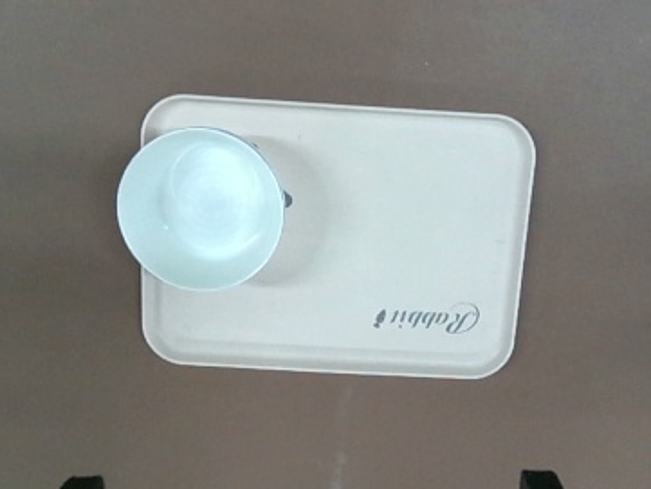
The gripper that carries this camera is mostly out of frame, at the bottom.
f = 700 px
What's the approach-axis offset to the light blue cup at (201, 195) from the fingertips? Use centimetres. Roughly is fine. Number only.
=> 38
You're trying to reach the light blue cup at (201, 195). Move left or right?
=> left
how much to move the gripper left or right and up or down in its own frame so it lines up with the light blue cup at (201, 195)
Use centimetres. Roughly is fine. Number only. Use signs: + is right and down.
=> (-11, -5)
